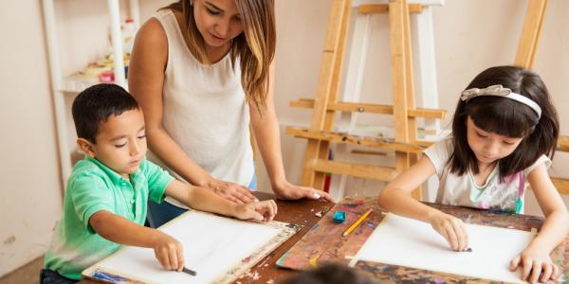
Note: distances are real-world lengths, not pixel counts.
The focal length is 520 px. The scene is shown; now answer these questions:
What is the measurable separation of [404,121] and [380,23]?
0.52 m

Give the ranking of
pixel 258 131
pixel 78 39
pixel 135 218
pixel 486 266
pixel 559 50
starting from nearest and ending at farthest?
pixel 486 266 < pixel 135 218 < pixel 258 131 < pixel 559 50 < pixel 78 39

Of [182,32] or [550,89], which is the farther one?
[550,89]

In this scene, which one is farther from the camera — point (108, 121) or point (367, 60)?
point (367, 60)

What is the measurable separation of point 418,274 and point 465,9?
5.55ft

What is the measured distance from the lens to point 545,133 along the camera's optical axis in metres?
1.36

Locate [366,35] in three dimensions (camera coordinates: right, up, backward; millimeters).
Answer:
(377, 490, -2391)

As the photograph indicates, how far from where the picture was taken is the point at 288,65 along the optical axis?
2688mm

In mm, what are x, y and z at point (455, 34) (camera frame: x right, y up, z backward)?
(769, 484, -2340)

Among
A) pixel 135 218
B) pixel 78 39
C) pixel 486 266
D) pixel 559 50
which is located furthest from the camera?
pixel 78 39

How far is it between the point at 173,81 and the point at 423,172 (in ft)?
2.36

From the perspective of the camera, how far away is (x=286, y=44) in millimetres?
2654

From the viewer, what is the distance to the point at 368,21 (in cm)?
238

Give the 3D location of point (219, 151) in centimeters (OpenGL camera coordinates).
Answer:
(-19, -3, -153)

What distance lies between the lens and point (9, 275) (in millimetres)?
2465

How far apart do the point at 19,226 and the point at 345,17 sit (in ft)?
5.96

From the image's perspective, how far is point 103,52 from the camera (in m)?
2.76

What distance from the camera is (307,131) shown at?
237cm

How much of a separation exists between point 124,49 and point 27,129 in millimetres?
587

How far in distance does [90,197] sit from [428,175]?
2.83 feet

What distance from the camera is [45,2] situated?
7.82 feet

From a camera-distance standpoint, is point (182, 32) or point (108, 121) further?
point (182, 32)

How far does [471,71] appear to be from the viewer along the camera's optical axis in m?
2.35
